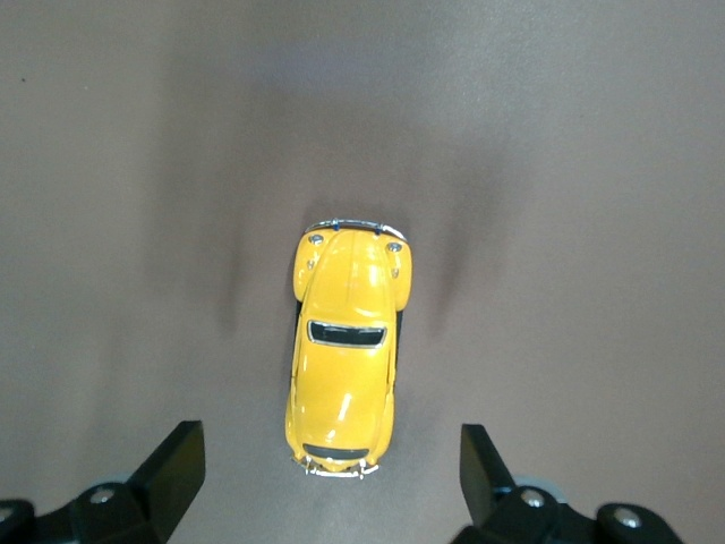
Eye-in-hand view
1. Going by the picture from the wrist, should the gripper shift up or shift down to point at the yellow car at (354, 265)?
up
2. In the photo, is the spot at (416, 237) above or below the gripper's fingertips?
above
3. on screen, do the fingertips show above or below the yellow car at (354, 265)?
below
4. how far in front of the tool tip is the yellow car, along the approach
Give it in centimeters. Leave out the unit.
1.1
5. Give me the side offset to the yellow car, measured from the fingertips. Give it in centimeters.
right 0.7
